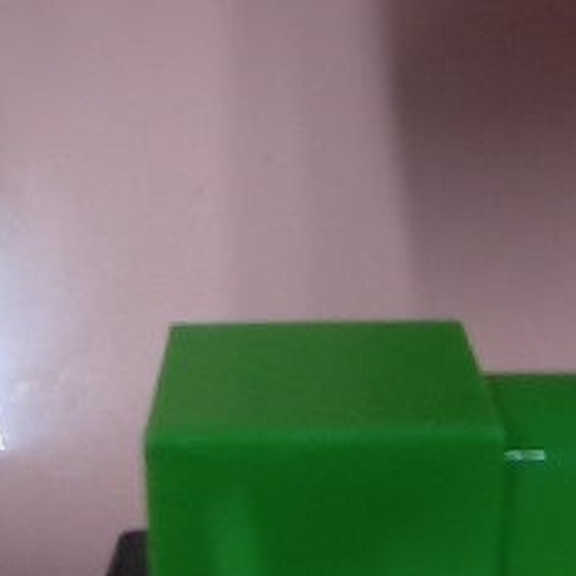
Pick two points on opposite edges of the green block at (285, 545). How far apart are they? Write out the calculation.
Physical span ≈ 3.7 cm
Edge pixels: (152, 545), (500, 545)
Span in pixels = 500 - 152 = 348 px
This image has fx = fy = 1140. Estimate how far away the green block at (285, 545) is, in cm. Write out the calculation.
Distance from the camera = focal length * physical span / span in pixels = 1140 * 3.7 / 348 = 12.1 cm
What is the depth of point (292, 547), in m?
0.12
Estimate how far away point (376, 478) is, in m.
0.12
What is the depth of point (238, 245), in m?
0.24
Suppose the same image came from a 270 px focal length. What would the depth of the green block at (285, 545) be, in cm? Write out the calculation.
Distance from the camera = focal length * physical span / span in pixels = 270 * 3.7 / 348 = 2.9 cm
